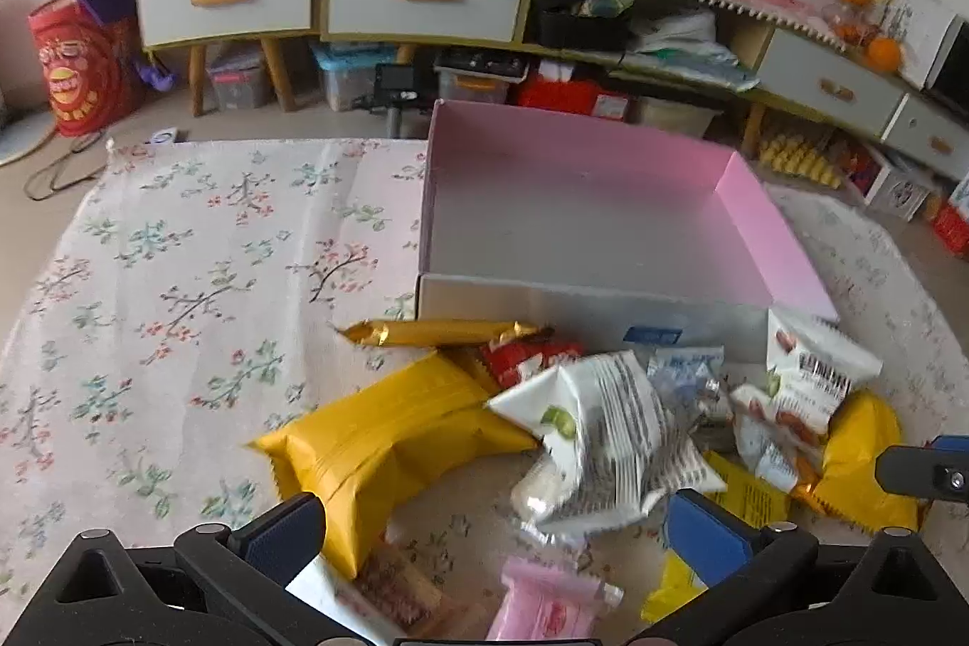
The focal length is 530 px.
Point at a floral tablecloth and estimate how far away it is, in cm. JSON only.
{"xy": [163, 289], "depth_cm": 26.5}
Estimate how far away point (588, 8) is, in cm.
80.3
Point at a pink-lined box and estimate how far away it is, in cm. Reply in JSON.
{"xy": [598, 211], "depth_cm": 35.9}
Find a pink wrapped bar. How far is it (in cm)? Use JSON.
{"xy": [547, 602], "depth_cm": 18.0}
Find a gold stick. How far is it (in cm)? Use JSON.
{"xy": [441, 331], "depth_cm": 23.0}
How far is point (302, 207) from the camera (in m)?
0.32
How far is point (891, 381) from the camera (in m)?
0.32
